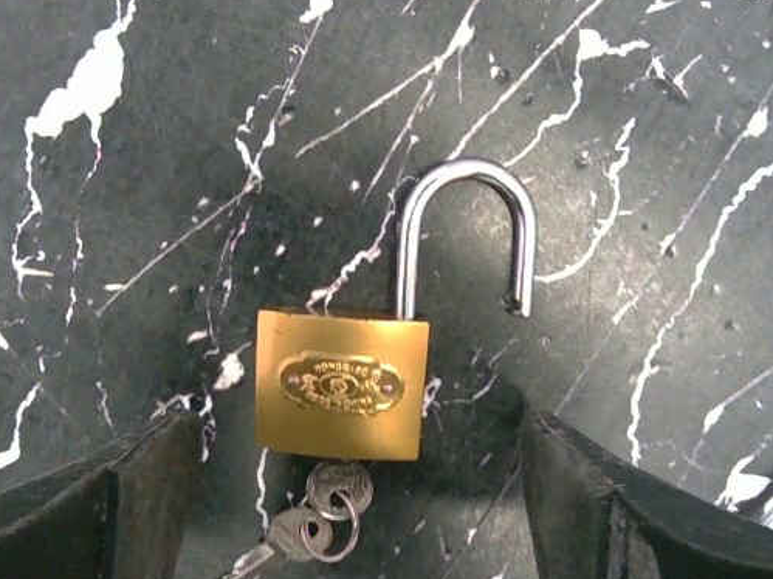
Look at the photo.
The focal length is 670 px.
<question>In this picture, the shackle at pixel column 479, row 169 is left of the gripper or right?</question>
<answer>Right</answer>
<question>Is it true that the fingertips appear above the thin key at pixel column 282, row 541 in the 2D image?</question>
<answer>Yes</answer>
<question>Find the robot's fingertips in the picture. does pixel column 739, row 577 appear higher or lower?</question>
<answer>Lower</answer>
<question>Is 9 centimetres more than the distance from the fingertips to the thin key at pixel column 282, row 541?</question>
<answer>Yes</answer>
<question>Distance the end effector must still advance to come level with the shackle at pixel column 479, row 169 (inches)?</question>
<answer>1.5 inches</answer>
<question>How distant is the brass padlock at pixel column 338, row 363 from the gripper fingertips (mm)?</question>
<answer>16 millimetres</answer>
